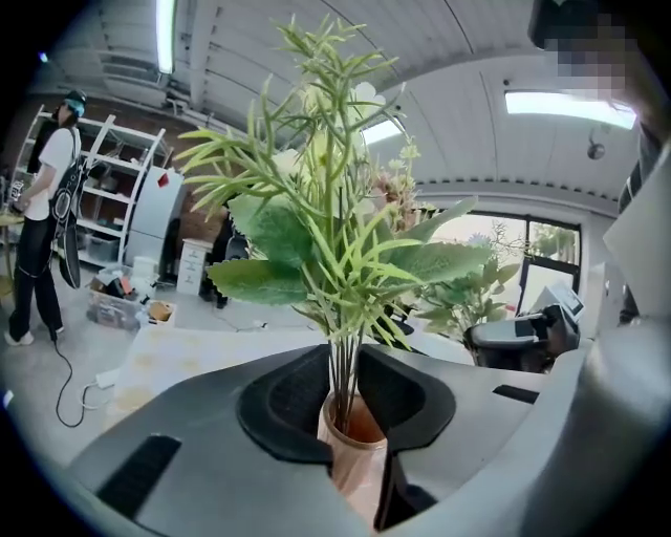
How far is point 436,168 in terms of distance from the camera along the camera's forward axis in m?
2.051

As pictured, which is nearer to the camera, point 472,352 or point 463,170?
point 472,352

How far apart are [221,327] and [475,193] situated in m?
3.932

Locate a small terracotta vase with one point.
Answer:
(356,457)

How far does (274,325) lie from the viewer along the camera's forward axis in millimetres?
1961

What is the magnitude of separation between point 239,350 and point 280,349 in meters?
0.087

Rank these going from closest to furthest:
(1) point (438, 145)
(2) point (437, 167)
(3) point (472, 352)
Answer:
1. (3) point (472, 352)
2. (1) point (438, 145)
3. (2) point (437, 167)

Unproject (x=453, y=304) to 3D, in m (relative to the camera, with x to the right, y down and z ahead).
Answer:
(0.165, 0.052, 0.198)

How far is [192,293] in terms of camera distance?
176.1 centimetres

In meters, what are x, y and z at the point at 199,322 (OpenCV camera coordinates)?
(-1.513, 0.586, 1.341)

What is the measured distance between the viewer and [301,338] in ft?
1.298

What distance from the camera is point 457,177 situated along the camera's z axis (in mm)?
2032

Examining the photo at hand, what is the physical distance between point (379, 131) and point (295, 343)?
6.800 feet

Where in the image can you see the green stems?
(342, 366)

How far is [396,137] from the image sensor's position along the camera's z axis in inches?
69.20

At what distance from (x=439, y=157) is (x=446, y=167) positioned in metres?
0.231

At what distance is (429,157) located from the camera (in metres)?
1.895

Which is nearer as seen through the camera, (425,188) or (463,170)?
(463,170)

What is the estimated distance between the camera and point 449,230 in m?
2.675
